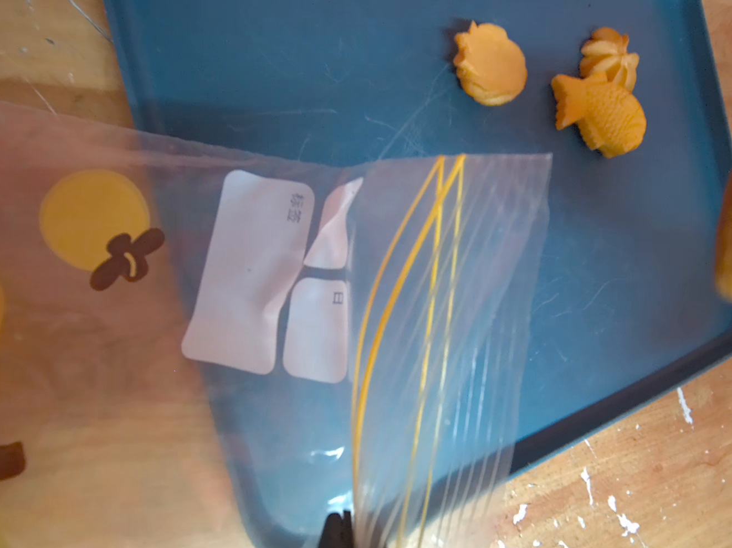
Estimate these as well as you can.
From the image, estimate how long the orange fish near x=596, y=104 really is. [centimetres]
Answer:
About 6.5 cm
